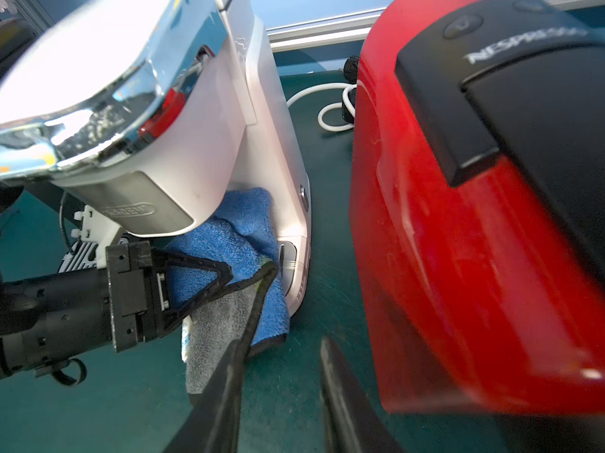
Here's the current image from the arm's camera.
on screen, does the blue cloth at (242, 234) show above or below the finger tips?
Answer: The blue cloth at (242, 234) appears above the finger tips in the picture.
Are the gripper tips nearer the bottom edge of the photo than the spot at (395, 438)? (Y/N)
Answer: N.
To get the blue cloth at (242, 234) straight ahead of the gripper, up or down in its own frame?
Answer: The gripper should go down.
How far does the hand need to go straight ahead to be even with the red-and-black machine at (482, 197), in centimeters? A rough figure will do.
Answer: That'd be 1 cm.
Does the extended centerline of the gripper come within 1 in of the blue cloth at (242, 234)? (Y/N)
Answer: N.
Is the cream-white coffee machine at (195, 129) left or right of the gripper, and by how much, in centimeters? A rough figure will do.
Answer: It's 4 cm to the left.
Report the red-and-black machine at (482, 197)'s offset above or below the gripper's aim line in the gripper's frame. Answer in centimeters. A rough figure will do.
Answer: It's 6 cm up in the gripper's frame.
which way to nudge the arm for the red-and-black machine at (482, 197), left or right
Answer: From what I can see, right.
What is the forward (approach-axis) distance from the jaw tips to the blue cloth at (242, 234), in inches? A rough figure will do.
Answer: Looks like 6 in.
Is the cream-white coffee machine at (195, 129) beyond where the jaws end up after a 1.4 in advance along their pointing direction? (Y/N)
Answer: Y.
